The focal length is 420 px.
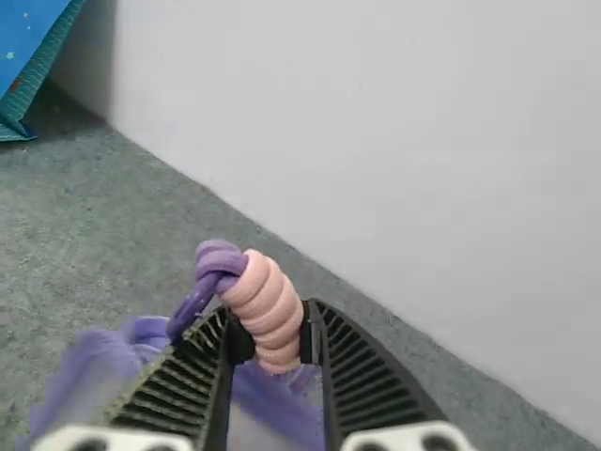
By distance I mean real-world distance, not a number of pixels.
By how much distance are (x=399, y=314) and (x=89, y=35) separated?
0.507 m

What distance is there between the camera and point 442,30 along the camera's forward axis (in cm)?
34.9

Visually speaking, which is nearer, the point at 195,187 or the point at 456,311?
the point at 456,311

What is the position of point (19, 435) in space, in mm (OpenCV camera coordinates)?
(-204, 147, 294)

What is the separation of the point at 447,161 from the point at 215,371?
1.133ft

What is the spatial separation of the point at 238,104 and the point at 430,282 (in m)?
0.288

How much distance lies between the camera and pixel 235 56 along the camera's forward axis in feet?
1.467

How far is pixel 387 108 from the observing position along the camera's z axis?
15.65 inches

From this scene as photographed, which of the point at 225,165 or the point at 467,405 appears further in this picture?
the point at 225,165

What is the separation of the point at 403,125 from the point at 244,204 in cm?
22.6

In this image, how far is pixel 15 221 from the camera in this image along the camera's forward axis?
42.2cm

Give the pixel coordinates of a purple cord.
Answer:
[208,272]

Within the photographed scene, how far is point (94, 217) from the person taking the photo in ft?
1.498

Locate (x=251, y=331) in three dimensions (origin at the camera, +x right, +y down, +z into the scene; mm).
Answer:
(-15, 26, 105)

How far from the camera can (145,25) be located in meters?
0.481

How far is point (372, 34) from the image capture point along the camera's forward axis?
0.376m

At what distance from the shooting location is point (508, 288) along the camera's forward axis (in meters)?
0.421

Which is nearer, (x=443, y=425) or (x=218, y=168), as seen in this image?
(x=443, y=425)
